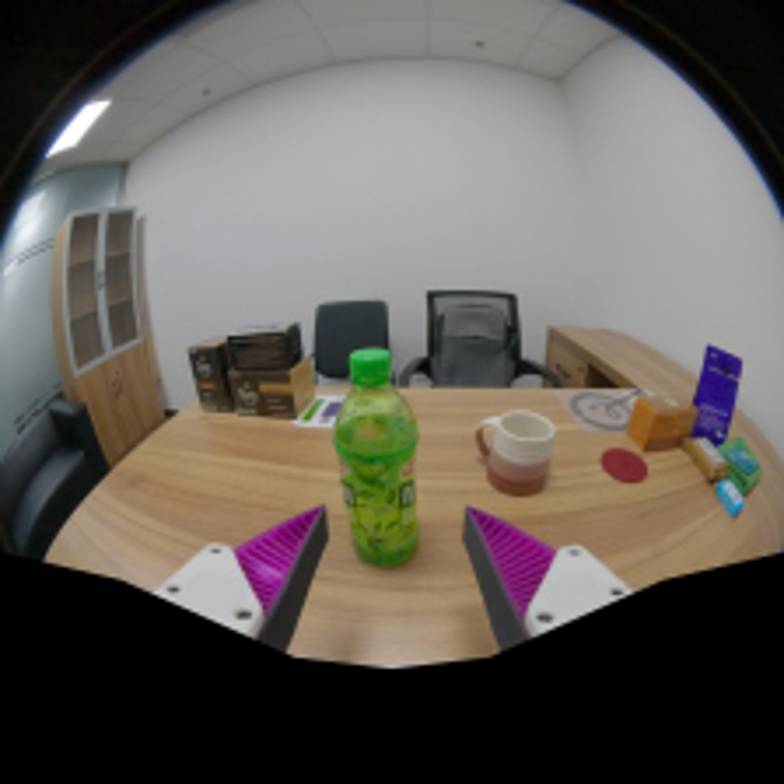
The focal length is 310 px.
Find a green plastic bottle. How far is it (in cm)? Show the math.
Pixel: (376, 463)
Edges: (337, 456), (414, 456)
Size in pixels = 414 − 337 = 77 px
True size ≈ 5.6 cm
Distance from the camera = focal length × true size / size in pixels = 310 × 5.6 / 77 = 22.5 cm
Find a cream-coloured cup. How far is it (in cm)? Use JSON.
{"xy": [519, 446], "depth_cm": 31.5}
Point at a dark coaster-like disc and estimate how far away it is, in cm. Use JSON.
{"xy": [624, 467], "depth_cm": 34.5}
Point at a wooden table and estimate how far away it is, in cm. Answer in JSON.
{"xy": [211, 491], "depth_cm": 35.5}
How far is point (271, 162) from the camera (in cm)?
133.5
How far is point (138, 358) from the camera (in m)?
1.689
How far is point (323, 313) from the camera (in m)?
1.471
